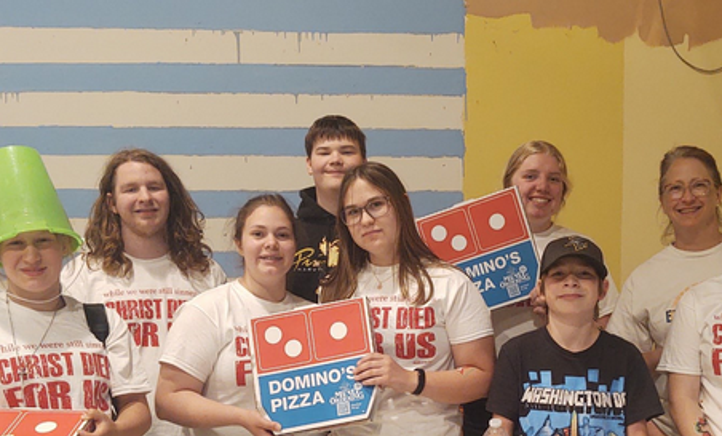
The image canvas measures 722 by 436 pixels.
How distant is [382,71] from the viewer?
347 centimetres

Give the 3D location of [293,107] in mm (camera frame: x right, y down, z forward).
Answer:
(-281, -468, 3467)

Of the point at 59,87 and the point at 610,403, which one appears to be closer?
the point at 610,403

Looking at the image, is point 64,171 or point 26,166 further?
point 64,171

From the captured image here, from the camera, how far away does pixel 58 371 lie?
197cm

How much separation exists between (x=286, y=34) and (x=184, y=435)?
1.78 meters

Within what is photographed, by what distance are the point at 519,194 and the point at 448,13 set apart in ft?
4.19

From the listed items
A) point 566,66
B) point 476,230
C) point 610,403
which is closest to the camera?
point 610,403

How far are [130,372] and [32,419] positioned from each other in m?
0.27

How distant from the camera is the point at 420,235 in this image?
2.37 meters

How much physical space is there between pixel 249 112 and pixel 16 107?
3.12ft

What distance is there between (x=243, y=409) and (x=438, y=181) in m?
1.71

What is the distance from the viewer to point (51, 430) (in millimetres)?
1810

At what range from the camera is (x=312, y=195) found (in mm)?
2697

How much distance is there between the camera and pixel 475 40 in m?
3.47

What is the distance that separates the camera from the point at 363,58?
11.4 ft

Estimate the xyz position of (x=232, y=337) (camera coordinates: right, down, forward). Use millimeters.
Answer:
(-343, 328, 2124)

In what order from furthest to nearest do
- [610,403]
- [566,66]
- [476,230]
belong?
[566,66] > [476,230] > [610,403]

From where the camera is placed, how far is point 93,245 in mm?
2533

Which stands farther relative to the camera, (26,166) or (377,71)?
(377,71)

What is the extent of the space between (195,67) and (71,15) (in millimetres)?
537

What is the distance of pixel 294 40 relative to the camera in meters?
3.47

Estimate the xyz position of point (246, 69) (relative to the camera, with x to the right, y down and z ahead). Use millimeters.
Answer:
(-474, -624, 3464)
